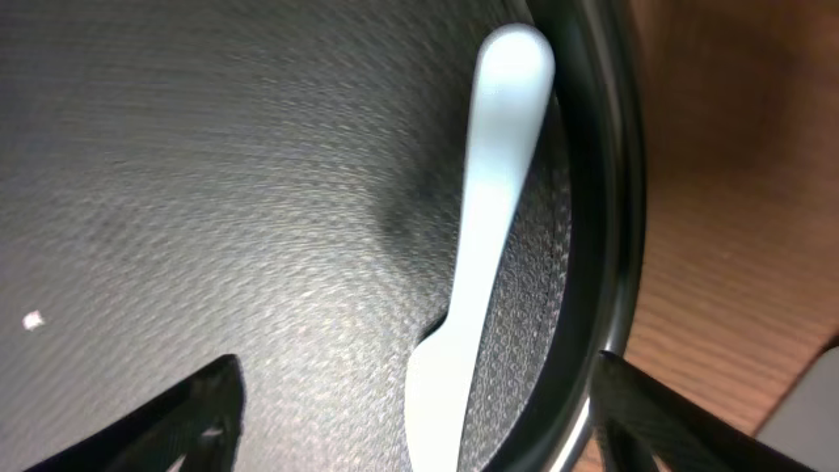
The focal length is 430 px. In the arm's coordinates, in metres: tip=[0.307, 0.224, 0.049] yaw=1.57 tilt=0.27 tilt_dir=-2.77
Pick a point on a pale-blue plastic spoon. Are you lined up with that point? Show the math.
Pale-blue plastic spoon: at (492, 198)
Going straight down, the gripper lands at: (432, 303)
Error right in the picture ≈ 0.020 m
Error up in the picture ≈ 0.038 m
Picture right, in the arm's axes = (cos(yaw), sin(yaw)) = (cos(1.57), sin(1.57)) = (0.001, 1.000)
Picture up, in the arm's axes = (-sin(yaw), cos(yaw)) = (-1.000, 0.001)
Move = error right × picture right + error up × picture up = 0.020 × (0.001, 1.000) + 0.038 × (-1.000, 0.001) = (-0.038, 0.020) m
Goal = tip + move = (0.307, 0.224) + (-0.038, 0.020) = (0.269, 0.244) m
Length of the move = √((-0.038)² + 0.020²) = 0.043 m
Lined up (within 0.02 m)? 0.043 ≥ 0.02, so no
